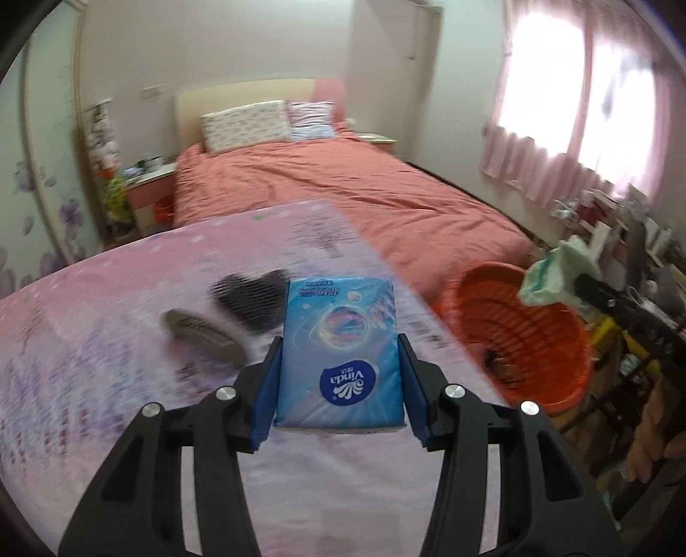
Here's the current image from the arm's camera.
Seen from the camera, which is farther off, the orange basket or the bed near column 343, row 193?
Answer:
bed
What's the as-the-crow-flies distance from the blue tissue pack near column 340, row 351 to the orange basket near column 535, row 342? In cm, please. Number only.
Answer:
46.5
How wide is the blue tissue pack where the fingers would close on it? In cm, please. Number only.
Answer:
4.8
